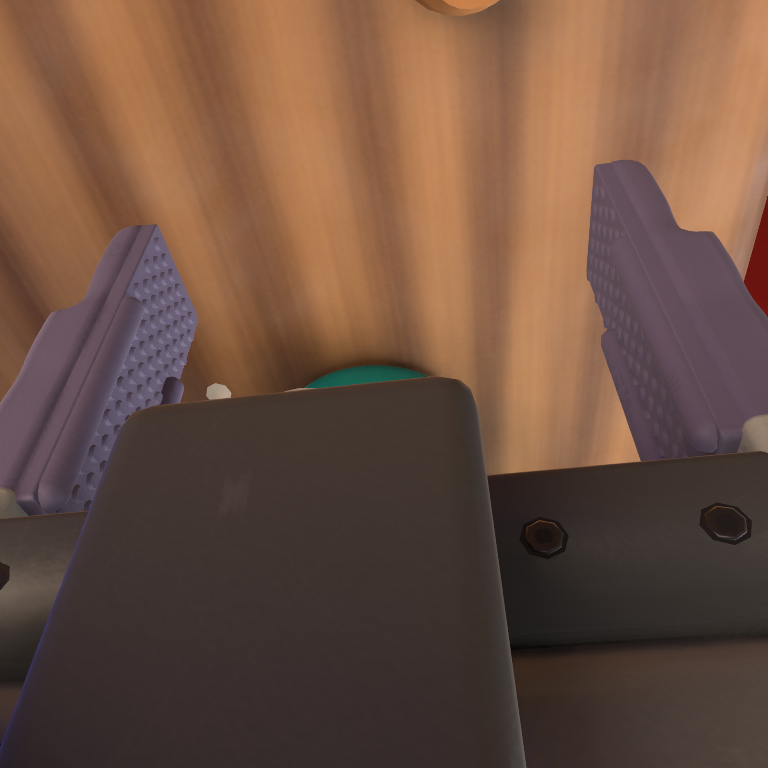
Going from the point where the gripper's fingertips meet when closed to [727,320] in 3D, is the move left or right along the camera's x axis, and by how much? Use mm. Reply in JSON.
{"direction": "right", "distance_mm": 53}

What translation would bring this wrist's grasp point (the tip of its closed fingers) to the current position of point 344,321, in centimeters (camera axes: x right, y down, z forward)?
(-1.7, 0.2, 15.7)

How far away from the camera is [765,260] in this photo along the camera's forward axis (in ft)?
3.010

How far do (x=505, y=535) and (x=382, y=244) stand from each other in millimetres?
226

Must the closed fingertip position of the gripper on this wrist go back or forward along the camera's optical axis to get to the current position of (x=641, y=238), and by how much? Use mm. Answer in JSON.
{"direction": "back", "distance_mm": 36}

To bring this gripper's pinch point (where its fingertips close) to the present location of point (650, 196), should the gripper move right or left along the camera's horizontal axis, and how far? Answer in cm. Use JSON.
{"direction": "right", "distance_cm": 5.2}

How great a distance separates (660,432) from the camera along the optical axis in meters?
0.111

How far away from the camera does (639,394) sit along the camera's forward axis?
121 millimetres

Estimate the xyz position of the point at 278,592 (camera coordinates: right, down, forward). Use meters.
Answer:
(-0.007, 0.014, 0.044)

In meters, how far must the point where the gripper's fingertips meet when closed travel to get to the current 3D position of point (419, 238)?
0.130

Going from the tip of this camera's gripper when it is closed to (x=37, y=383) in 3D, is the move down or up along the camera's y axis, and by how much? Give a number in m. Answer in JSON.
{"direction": "down", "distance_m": 0.031}

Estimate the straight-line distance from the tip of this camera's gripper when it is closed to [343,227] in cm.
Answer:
12.7

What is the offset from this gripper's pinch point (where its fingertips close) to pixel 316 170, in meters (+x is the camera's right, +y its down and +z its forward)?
(-0.025, -0.051, 0.104)

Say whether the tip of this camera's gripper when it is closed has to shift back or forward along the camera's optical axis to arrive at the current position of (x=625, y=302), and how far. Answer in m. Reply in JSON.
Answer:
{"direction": "back", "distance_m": 0.031}

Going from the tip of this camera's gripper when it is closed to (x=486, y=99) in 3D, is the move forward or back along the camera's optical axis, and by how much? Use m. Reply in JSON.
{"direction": "forward", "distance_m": 0.085}

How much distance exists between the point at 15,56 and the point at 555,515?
24.9 cm

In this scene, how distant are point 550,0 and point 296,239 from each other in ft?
0.418

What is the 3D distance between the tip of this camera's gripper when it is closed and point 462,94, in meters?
0.114

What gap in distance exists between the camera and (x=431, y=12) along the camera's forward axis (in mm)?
221

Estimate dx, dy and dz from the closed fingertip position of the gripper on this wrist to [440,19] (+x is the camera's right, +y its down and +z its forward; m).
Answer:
(0.020, -0.089, 0.067)
